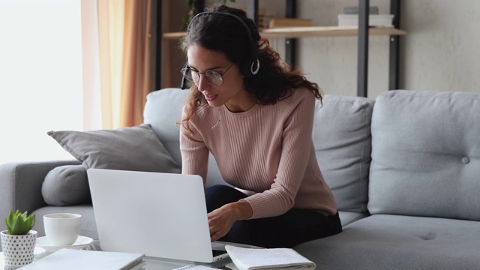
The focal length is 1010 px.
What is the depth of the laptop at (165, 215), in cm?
268.1
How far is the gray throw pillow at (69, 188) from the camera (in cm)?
369.4
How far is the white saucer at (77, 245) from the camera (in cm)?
279.3
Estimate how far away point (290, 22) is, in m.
5.046
